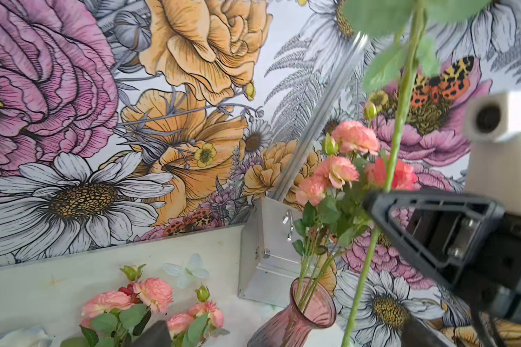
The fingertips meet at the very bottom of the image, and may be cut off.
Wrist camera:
> How far across, left or right, is the pink vase @ (276,342) from the jaws?
left: 25 mm
> tcp to the pink vase @ (276,342) along the approach axis, how far
about 240 mm
> I'd like to know the vertical offset, gripper frame, from my fingers' line to the pink vase @ (276,342).
down: 363 mm
